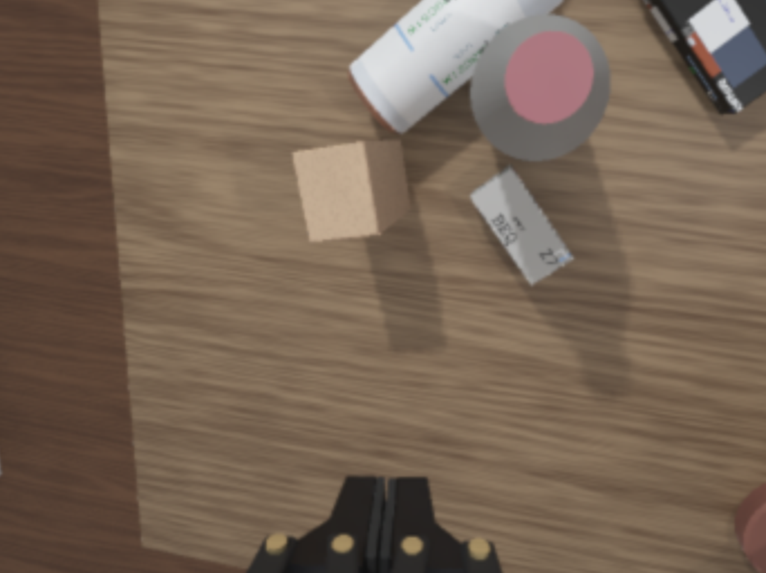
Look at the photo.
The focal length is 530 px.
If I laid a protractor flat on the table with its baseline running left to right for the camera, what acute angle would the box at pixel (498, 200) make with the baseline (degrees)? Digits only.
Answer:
52
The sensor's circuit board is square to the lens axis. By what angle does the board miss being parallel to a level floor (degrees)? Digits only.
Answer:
21
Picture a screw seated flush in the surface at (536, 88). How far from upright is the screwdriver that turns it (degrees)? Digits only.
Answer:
0
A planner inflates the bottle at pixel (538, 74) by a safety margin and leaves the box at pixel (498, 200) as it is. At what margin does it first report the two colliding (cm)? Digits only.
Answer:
0.9
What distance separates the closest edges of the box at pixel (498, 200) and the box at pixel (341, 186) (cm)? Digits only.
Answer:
4.7
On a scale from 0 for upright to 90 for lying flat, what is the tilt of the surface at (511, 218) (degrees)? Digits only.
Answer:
90
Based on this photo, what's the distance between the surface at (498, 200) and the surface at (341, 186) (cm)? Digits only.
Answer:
11.1
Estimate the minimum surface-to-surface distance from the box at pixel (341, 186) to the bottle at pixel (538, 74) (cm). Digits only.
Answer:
6.0
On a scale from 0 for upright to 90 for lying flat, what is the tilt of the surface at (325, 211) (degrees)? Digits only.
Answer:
90
